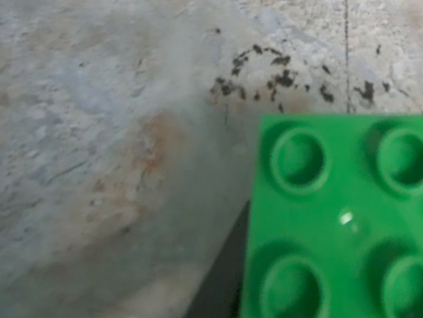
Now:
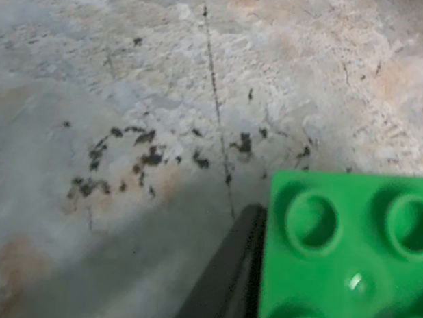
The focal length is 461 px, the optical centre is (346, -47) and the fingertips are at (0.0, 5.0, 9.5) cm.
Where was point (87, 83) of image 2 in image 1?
[239, 2]
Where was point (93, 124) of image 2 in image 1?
[239, 37]
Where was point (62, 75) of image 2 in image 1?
out of view
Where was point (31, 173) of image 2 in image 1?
[184, 62]
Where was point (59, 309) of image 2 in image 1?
[191, 182]
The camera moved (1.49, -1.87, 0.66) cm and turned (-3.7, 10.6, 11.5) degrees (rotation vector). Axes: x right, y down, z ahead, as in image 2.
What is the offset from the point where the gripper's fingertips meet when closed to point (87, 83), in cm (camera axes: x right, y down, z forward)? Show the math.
In image 1: (239, 2)
Lens distortion: small
With the camera's turn undone = (239, 2) rotated by (3.7, -10.6, -11.5) degrees = (155, 5)
Shift in y = 5 - 83 = -78 px
Pixels from centre = 5 - (-47) = 52 px
Depth = (focal length * move down - pixels from centre * move ahead) / shift = (461 * (-1.87) - 52 * 0.66) / (-78) = (-862.07 - 34.32) / (-78) = -896.39 / (-78) = 11.5 cm
Right of the camera ~ -6.5 cm
Down from the camera ~ 3.0 cm
Offset = (right, down, depth) - fingertips = (-6.5, 3.0, 11.5) - (0.0, 5.0, 9.5) = (-6.5, -2.0, 2.0) cm
Would closing now pinch that exact spot? no
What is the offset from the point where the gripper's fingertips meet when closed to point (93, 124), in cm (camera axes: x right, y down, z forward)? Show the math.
In image 1: (239, 37)
Lens distortion: small
With the camera's turn undone = (239, 37) rotated by (3.7, -10.6, -11.5) degrees = (164, 40)
Shift in y = 40 - 124 = -84 px
Pixels from centre = 40 - (-47) = 87 px
Depth = (focal length * move down - pixels from centre * move ahead) / shift = (461 * (-1.87) - 87 * 0.66) / (-84) = (-862.07 - 57.42) / (-84) = -919.49 / (-84) = 10.9 cm
Right of the camera ~ -6.0 cm
Down from the camera ~ 3.8 cm
Offset = (right, down, depth) - fingertips = (-6.0, 3.8, 10.9) - (0.0, 5.0, 9.5) = (-6.0, -1.2, 1.4) cm
Would closing now pinch that exact spot? no
